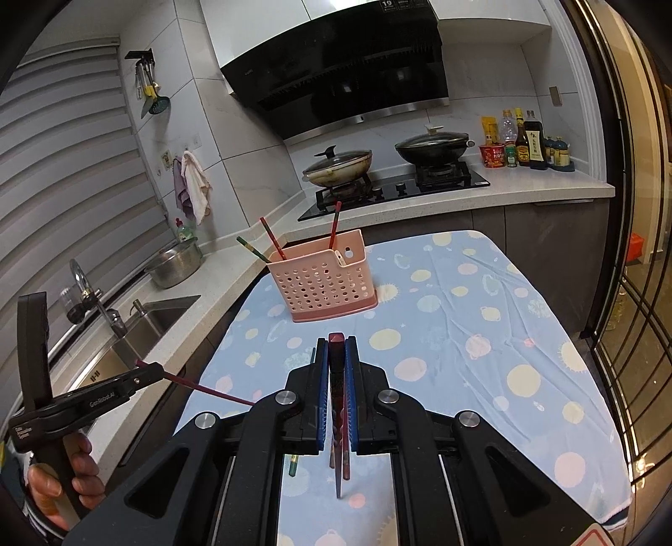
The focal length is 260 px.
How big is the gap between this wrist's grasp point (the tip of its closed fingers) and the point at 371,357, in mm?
292

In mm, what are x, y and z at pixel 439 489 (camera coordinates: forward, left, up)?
(38, -21, -43)

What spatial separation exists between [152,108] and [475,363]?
134.2cm

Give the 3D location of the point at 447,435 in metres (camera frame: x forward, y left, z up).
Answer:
(0.062, -0.032, -0.045)

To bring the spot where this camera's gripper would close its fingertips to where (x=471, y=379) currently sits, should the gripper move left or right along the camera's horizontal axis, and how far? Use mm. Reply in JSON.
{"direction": "right", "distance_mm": 181}

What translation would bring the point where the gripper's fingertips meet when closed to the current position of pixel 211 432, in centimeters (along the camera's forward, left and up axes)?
(-7.3, 3.6, -0.5)

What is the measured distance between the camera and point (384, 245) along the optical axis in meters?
0.676

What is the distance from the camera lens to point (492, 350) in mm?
329

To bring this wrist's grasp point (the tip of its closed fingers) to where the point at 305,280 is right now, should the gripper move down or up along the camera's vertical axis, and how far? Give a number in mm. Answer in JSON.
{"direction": "up", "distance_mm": 40}

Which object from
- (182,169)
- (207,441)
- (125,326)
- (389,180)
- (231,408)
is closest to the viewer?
(207,441)

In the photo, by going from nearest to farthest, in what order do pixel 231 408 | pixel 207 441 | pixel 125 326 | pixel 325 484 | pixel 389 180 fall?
pixel 207 441
pixel 325 484
pixel 231 408
pixel 125 326
pixel 389 180

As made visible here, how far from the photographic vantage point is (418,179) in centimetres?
100.4

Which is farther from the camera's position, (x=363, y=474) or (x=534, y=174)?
(x=534, y=174)

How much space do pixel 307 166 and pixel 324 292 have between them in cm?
110.3

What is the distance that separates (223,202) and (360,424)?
1.066 metres

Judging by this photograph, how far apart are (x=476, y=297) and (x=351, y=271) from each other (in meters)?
0.240

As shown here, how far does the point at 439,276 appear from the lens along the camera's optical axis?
1.730 feet

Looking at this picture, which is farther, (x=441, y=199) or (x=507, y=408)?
(x=441, y=199)

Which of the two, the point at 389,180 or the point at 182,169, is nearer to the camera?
the point at 182,169

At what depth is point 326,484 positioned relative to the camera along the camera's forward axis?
241 mm

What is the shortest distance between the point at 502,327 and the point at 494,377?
0.332ft

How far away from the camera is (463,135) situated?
82.2 cm

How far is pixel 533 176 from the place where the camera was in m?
0.741

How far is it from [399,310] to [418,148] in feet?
2.287

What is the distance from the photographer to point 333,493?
8.99 inches

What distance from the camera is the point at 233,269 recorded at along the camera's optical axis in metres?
0.790

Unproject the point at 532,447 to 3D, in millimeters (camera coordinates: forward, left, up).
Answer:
(187, -222, -188)
